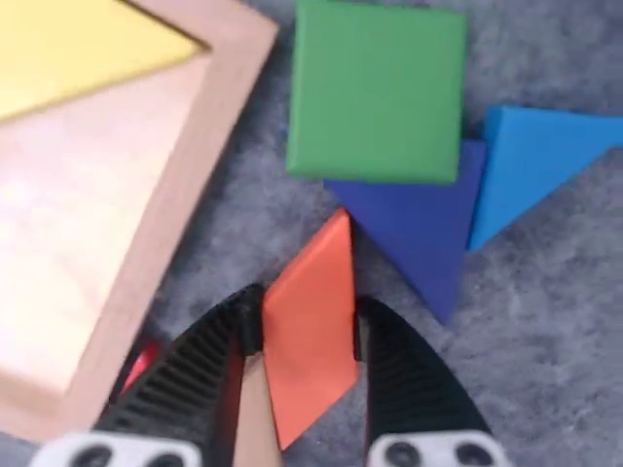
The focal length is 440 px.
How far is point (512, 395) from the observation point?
137mm

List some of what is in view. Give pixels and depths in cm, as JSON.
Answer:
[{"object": "dark blue triangle", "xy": [424, 224], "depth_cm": 11.0}, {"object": "square wooden tray", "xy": [194, 175], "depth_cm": 10.4}, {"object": "light blue triangle", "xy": [530, 156], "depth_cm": 10.6}, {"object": "green square", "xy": [376, 93], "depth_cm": 9.5}, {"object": "yellow triangle", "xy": [79, 49], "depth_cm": 9.8}, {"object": "orange parallelogram", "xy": [311, 331], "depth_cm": 11.6}]

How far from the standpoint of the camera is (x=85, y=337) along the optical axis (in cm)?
12.1

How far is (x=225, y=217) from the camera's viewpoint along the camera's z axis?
4.53 inches

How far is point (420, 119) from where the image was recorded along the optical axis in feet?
0.313

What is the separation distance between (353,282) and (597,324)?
74 millimetres

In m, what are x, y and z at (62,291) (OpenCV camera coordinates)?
(-0.065, 0.017, 0.118)

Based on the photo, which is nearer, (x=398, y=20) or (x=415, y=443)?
(x=415, y=443)

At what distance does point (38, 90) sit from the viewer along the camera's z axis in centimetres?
10.0

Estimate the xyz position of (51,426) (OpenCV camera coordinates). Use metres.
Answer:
(-0.070, 0.054, 0.121)

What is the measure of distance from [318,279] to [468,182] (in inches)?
1.71

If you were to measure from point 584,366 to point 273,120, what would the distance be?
11.9cm

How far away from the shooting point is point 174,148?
4.07 inches

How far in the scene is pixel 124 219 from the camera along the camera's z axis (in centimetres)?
11.2

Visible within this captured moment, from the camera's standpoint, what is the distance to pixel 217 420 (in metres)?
0.082

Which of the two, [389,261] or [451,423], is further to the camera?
[389,261]

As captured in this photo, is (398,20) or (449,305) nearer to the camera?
(398,20)

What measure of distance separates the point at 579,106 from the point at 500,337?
0.066m
